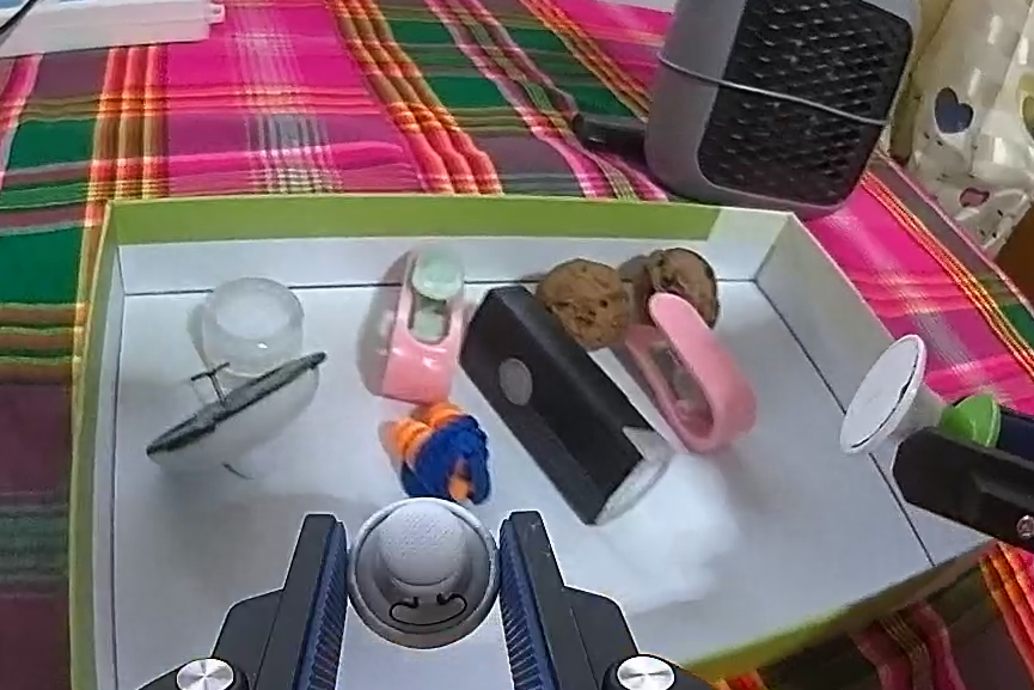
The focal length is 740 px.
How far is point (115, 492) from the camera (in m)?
0.165
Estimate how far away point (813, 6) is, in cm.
23.7
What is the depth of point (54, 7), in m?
0.310
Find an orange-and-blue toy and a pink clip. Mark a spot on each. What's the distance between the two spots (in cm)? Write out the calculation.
Orange-and-blue toy: pixel (436, 450), depth ≈ 17.4 cm
Pink clip: pixel (683, 362), depth ≈ 20.3 cm
Difference across the image ≈ 7.5 cm
Depth difference = 20.3 - 17.4 = 2.9 cm
Straight-line distance = sqrt(difference across the image^2 + depth difference^2) = sqrt(7.5^2 + 2.9^2) = 8.0 cm
